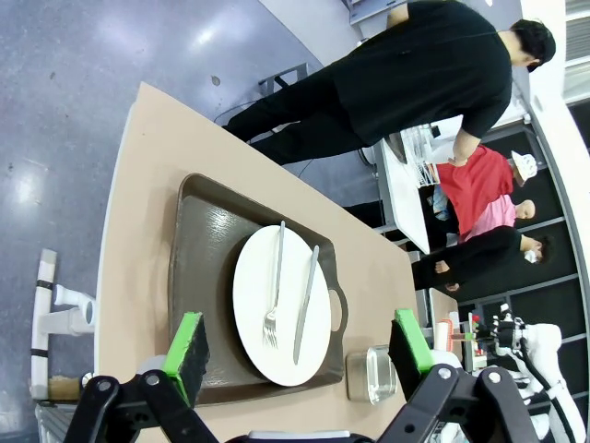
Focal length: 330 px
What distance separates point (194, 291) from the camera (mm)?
About 400 mm.

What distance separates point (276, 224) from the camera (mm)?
About 557 mm.

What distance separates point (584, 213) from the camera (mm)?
About 2802 mm.

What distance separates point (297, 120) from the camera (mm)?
About 1361 mm.

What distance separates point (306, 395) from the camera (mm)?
About 530 mm.

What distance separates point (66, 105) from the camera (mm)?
About 1072 mm.

